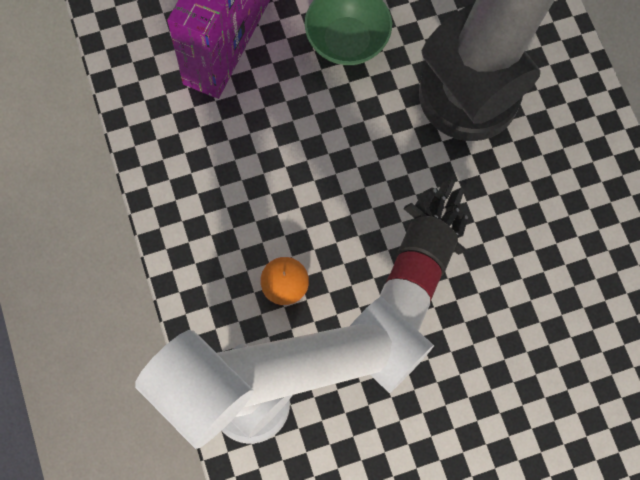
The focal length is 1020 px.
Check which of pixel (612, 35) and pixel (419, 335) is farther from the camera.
pixel (612, 35)

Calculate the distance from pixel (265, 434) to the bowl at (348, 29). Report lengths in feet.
1.9 feet

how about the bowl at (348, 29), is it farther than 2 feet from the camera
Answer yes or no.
yes

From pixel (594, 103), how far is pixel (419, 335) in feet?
1.6 feet

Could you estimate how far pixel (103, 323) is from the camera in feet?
6.8 feet

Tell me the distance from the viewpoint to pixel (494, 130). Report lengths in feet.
4.4 feet

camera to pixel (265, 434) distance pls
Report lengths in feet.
3.9 feet

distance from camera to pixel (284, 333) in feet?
4.2 feet

